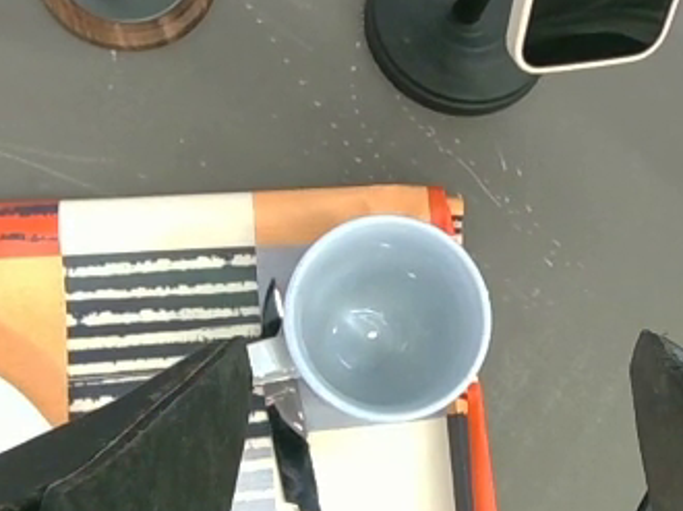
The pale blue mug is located 25 centimeters from the end effector's fingertips.
